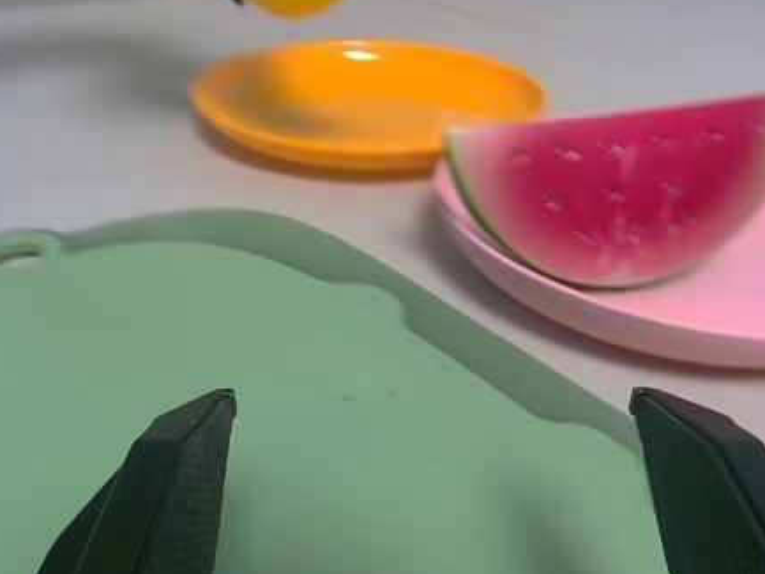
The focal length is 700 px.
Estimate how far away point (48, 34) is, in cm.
57.9
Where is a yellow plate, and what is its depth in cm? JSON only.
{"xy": [347, 106], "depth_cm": 43.4}
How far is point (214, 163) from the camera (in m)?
0.36
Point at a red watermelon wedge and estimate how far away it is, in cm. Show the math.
Pixel: (615, 200)
Opposite edges: (626, 114), (645, 282)
Size in pixels = sqrt((645 - 626)^2 + (282 - 114)^2) = 169 px
Real size ≈ 5.9 cm
Depth = focal length * real size / size in pixels = 700 * 5.9 / 169 = 24.4 cm
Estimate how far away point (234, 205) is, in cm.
32.6
